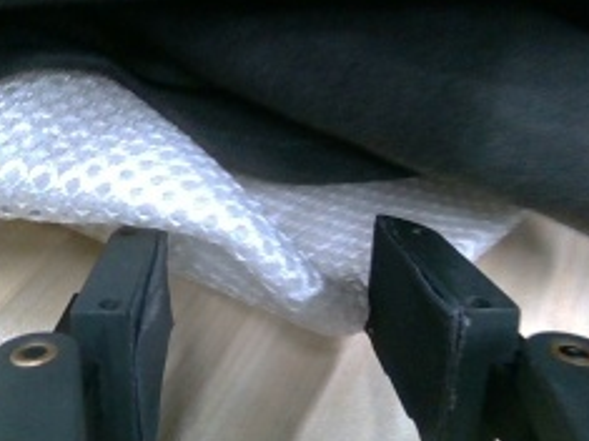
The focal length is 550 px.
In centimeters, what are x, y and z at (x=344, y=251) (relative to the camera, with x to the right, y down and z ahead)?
(1.1, 0.7, 12.4)

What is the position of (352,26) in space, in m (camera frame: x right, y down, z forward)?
(0.012, -0.040, 0.116)

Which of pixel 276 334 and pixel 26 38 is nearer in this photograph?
pixel 26 38

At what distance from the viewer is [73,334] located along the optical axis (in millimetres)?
70

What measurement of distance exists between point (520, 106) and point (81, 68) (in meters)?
0.088

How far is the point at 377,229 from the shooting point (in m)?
0.102

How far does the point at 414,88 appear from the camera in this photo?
0.115 metres

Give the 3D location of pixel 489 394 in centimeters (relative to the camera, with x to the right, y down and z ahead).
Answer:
(2.6, 2.4, 7.8)

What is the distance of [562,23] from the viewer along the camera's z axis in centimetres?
12.2

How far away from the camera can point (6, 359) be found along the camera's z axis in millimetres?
63

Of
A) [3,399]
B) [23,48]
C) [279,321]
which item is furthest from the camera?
[279,321]

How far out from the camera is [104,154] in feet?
0.314

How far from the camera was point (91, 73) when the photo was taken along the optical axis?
10.7 cm

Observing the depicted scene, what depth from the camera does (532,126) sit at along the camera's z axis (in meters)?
0.116

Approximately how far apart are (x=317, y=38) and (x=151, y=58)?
0.034 m

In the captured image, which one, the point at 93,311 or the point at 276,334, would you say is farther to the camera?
the point at 276,334

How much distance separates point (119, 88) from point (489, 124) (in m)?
0.075

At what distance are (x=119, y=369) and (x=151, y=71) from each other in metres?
0.064

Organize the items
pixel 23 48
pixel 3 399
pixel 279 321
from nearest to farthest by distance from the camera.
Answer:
pixel 3 399 → pixel 23 48 → pixel 279 321

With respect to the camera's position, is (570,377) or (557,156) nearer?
(570,377)

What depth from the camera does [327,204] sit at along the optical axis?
12.7 centimetres

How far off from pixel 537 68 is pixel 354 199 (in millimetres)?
45

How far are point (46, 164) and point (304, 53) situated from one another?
57 millimetres
